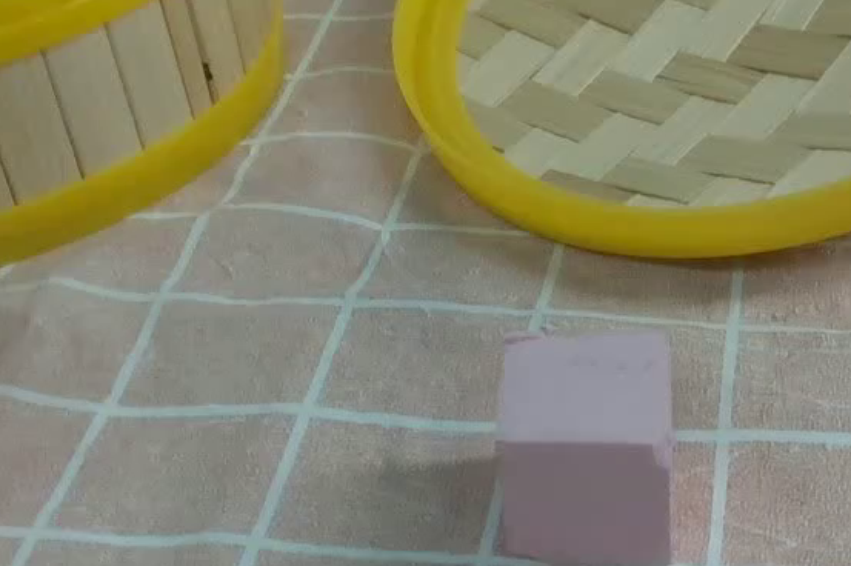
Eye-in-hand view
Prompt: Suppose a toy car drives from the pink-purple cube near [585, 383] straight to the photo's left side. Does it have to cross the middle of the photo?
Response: Yes.

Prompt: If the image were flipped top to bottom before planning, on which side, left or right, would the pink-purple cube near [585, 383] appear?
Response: Right.

